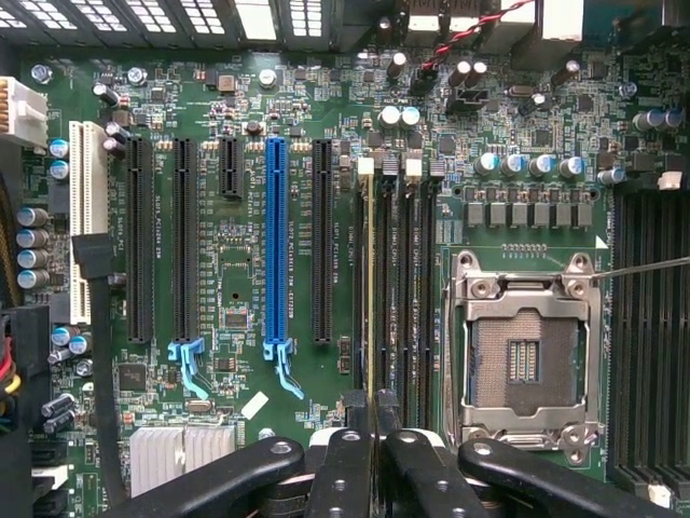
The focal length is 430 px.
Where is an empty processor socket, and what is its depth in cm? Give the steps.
Location: (528, 356)
Endpoints: (445, 353), (600, 356)
Apparent size = √((600 - 445)² + (356 - 353)²) = 155 px
True size ≈ 7.7 cm
Depth = focal length · true size / apparent size = 430 · 7.7 / 155 = 21.4 cm
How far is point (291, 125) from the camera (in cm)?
19.5
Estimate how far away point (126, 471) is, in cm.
19.5
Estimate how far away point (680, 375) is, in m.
0.20
